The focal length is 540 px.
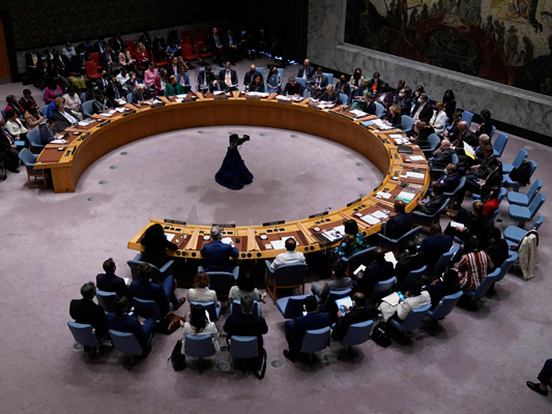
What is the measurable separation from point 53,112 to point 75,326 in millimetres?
7613

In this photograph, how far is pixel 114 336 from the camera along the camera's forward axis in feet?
20.2

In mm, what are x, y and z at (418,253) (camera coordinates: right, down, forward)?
(1965, 635, 7579)

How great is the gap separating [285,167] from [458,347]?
5.94 meters

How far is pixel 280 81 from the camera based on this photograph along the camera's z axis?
15.3 meters

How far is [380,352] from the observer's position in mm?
6975

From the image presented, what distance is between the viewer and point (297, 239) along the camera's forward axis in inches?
316

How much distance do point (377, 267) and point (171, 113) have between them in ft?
26.6

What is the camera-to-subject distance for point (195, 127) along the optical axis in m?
14.0

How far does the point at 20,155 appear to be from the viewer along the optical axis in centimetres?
1024

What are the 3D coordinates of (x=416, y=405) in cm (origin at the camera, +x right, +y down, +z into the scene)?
(159, 224, 622)

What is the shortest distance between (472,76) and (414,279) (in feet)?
30.7

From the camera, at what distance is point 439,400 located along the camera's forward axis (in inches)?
248

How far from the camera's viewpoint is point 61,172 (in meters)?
10.3

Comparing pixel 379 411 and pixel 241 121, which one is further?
pixel 241 121

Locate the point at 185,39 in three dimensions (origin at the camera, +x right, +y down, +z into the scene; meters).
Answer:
(-3.27, -6.06, 19.46)

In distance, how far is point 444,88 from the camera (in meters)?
15.0

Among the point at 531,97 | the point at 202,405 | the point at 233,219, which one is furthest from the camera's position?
the point at 531,97

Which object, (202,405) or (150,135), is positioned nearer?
(202,405)

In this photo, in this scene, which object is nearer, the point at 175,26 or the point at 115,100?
the point at 115,100

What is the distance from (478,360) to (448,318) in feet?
2.77

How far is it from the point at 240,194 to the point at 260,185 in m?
0.55

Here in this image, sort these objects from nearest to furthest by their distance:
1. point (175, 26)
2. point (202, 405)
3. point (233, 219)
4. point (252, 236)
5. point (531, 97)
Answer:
point (202, 405) → point (252, 236) → point (233, 219) → point (531, 97) → point (175, 26)
